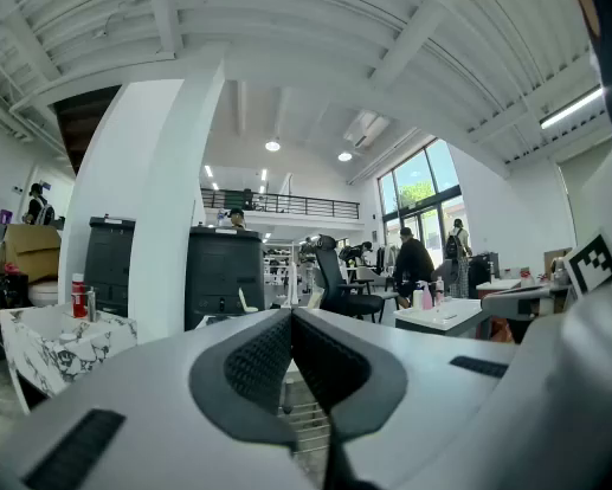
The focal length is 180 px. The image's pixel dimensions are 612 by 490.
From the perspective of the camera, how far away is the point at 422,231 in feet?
17.179

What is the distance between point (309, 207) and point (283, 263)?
2.464 m

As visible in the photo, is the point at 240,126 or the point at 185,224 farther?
the point at 240,126

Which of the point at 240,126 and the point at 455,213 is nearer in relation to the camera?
the point at 455,213

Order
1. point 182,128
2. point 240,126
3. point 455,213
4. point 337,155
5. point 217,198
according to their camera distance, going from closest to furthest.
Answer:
point 182,128, point 455,213, point 240,126, point 217,198, point 337,155

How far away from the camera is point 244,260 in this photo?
1105mm

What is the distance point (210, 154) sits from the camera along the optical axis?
538.0 cm

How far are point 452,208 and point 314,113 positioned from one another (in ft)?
16.412

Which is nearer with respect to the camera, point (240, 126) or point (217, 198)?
point (240, 126)

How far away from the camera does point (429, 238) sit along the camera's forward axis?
4.993m

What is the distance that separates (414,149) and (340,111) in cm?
272.6

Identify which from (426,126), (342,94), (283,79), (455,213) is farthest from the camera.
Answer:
(455,213)

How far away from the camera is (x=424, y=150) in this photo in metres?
4.757

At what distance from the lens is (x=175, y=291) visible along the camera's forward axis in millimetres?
771

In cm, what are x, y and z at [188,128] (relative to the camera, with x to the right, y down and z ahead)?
(-65.2, -64.5, 74.9)

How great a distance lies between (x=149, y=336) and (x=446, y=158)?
257.90 inches

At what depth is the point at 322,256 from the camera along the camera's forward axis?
183.3cm

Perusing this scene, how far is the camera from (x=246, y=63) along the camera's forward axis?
0.985 m

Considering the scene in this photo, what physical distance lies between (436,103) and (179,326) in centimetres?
301.8

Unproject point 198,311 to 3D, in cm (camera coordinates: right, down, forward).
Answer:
(-63.6, 41.9, 94.8)

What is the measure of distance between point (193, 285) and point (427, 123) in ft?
9.033

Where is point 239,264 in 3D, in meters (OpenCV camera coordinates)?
(-0.416, 0.130, 1.087)

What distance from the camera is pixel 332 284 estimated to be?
1752 mm
